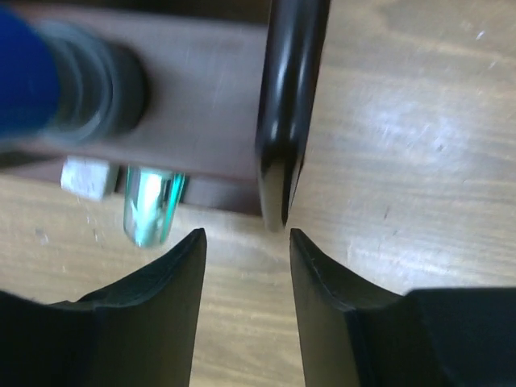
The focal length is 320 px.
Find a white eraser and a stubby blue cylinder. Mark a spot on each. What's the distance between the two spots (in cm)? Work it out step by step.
White eraser: at (89, 177), depth ≈ 13.8 cm
Stubby blue cylinder: at (29, 78), depth ≈ 6.4 cm
Gap across the image ≈ 3.2 cm
Depth gap = 13.8 − 6.4 = 7.4 cm
Straight-line distance = √(gap across the image² + depth gap²) = √(3.2² + 7.4²) = 8.1 cm
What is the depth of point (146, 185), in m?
0.137
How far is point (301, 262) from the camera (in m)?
0.109
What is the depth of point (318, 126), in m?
0.180
